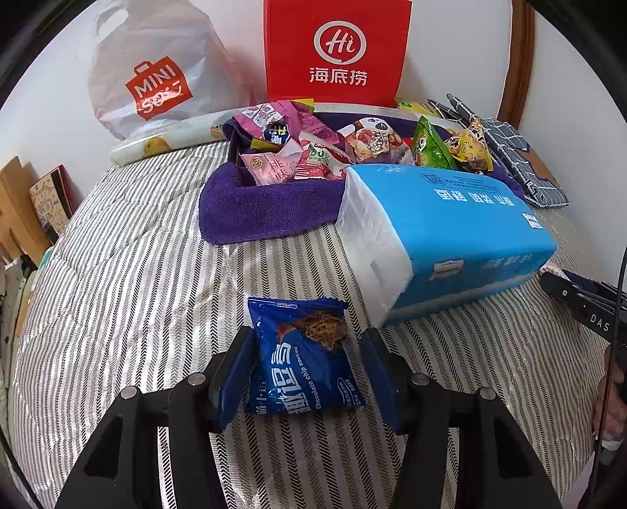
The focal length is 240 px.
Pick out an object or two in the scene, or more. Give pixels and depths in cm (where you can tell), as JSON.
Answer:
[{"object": "red paper bag", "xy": [337, 51]}, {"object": "purple towel basket", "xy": [250, 207], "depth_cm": 15.0}, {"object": "blue tissue pack", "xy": [462, 231], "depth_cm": 9.7}, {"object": "white MINISO bag", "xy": [157, 70]}, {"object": "blue chocolate chip cookie packet", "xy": [301, 356], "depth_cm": 9.9}]

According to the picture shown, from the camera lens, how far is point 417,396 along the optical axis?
2.63 inches

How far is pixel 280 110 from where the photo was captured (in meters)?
0.21

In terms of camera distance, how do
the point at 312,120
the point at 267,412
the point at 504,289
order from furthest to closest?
the point at 312,120 > the point at 504,289 > the point at 267,412

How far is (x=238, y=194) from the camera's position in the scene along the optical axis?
5.64 inches

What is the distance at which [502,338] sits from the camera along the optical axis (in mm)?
120

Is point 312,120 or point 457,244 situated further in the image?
point 312,120

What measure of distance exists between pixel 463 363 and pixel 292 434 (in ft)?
0.33

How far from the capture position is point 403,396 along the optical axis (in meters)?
0.07

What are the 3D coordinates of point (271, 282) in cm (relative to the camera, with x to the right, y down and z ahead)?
(-2.3, 0.7, 14.7)

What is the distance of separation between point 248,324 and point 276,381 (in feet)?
0.14

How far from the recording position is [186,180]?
0.743ft

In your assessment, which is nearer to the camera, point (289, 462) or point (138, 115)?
point (289, 462)

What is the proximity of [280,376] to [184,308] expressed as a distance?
76mm

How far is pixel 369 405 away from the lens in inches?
3.96

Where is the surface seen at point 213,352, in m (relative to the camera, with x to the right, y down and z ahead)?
(-0.051, 0.043, 0.116)

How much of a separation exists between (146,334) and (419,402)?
14.4cm

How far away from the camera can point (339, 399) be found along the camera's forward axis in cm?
9.5
